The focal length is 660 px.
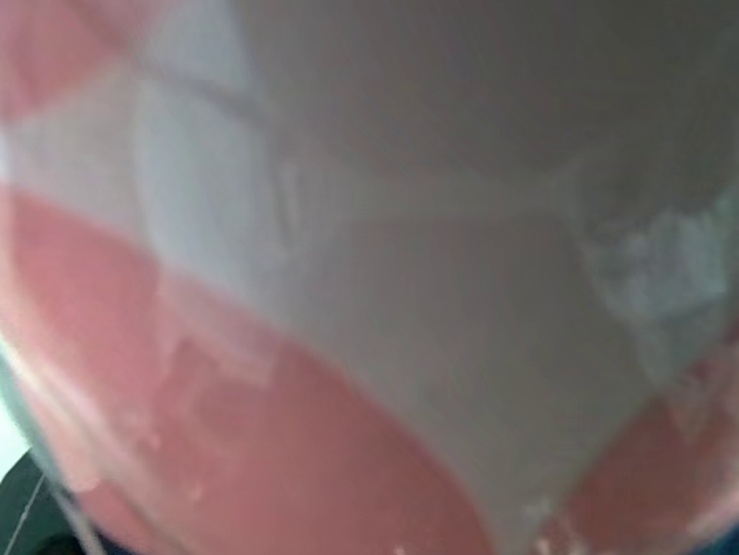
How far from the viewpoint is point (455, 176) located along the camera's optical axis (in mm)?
98

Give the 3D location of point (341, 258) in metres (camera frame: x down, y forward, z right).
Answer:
(-0.002, 0.082, -0.004)

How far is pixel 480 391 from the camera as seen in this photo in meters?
0.073

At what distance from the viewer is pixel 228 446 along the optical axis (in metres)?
0.066

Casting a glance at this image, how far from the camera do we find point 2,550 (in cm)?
5.8

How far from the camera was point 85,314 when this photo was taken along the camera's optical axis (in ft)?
0.267

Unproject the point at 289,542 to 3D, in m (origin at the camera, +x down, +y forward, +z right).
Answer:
(0.023, 0.057, -0.007)

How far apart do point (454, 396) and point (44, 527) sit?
0.139 feet

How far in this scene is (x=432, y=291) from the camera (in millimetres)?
80

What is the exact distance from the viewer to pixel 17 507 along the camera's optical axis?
60mm

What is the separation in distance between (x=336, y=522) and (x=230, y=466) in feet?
0.042

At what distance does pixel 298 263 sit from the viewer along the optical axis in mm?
82

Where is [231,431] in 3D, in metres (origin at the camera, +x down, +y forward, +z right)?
(0.016, 0.068, -0.014)

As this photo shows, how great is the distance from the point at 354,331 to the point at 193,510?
27 millimetres

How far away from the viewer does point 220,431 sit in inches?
2.67
